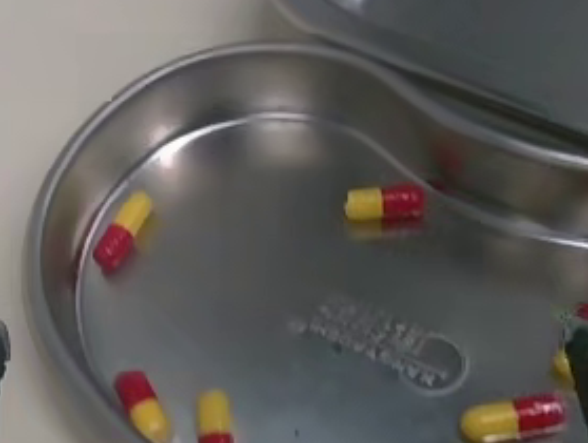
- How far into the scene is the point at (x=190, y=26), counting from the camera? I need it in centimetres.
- 26.2 cm
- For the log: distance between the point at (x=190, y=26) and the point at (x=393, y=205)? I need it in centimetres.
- 9.6 cm
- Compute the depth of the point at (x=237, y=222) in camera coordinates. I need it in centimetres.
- 21.6 cm
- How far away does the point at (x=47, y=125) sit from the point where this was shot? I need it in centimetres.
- 24.1 cm
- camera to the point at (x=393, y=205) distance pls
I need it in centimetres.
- 21.0 cm
